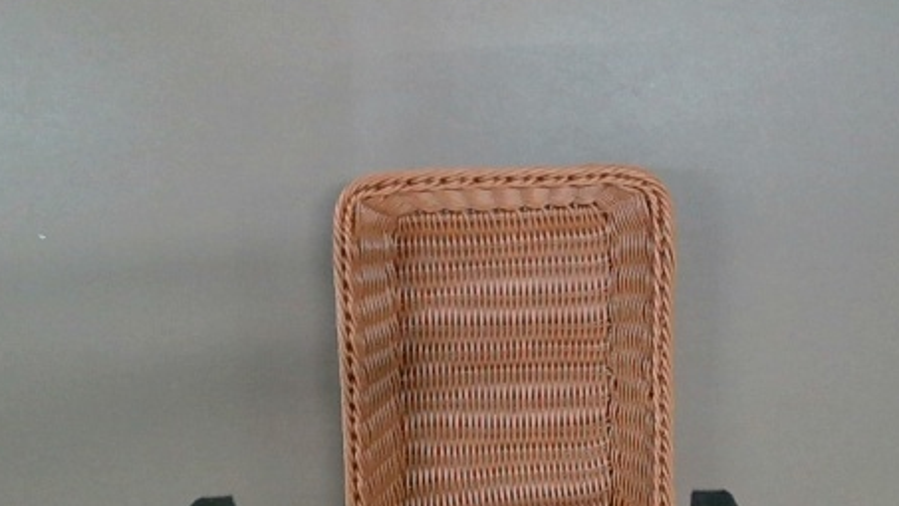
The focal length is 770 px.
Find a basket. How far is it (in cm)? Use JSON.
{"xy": [505, 292], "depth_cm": 61.8}
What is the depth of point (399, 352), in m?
0.622
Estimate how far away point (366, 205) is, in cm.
57.1
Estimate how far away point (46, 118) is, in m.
0.600
